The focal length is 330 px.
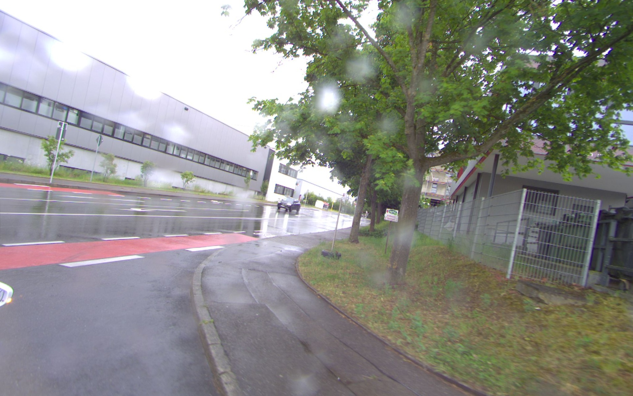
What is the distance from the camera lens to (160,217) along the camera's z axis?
13.4 meters

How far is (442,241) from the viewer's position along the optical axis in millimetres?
12043

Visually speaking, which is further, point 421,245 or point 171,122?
point 171,122

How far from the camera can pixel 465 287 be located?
231 inches

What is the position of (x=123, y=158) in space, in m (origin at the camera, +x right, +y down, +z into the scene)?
(-18.78, -4.51, 31.36)

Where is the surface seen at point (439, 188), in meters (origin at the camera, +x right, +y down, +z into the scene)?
(20.41, -2.98, 54.36)

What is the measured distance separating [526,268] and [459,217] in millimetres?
3555

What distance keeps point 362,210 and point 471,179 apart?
9708 millimetres

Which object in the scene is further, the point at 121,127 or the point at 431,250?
the point at 121,127

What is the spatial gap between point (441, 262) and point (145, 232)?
334 inches

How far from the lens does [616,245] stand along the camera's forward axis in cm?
504

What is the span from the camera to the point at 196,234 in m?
11.2

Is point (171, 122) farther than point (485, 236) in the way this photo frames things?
Yes

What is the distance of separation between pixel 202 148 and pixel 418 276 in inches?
1471

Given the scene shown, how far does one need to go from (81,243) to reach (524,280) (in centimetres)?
880

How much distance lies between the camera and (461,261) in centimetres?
811

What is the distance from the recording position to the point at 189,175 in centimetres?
3342

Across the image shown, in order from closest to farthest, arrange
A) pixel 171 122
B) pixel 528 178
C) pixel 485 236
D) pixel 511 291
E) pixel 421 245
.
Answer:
pixel 511 291
pixel 485 236
pixel 421 245
pixel 528 178
pixel 171 122

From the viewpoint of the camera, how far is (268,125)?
7.06 m

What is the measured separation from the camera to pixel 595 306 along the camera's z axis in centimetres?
407

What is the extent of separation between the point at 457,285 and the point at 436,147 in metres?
2.56

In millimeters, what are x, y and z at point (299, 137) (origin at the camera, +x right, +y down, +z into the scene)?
(-392, -1400, 6844)

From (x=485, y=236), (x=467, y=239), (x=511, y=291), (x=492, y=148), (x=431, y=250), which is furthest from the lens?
(x=431, y=250)
